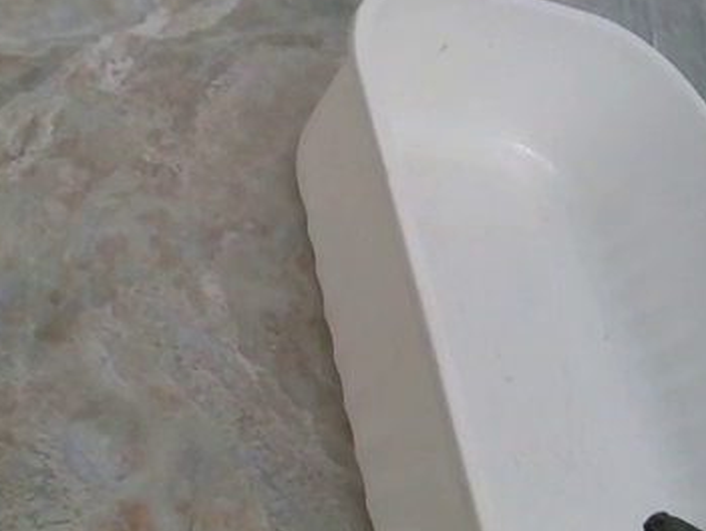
The z-distance from the camera to the surface at column 182, row 214 is twenty-six centimetres.
The estimated depth of the surface at column 85, row 11 from the camera is twenty-seven centimetres.
distance from the surface at column 182, row 214 to the surface at column 288, row 99 is roughly eight centimetres
